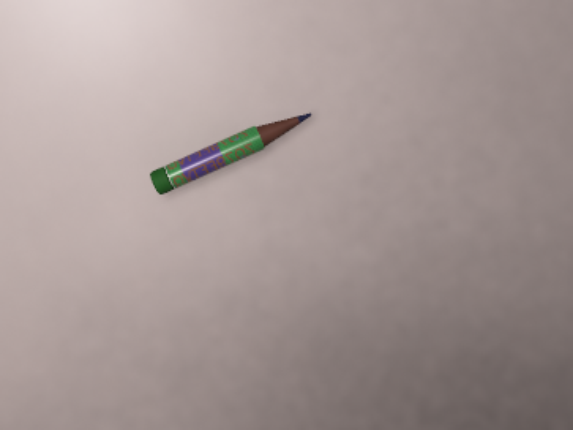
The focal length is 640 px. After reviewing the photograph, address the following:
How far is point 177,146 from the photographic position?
0.363m

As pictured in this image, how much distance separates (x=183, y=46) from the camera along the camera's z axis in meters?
0.349

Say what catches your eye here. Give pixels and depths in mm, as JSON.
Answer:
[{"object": "marker", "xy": [220, 154], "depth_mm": 353}]

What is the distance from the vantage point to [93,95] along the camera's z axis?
0.349 m

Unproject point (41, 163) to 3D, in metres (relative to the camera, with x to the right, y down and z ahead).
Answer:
(-0.139, -0.029, 0.354)

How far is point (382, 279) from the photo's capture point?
40.2cm

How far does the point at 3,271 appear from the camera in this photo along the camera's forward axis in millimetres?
367

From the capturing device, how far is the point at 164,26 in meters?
0.345

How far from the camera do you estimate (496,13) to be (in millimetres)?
369

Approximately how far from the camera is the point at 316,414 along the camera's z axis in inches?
16.58
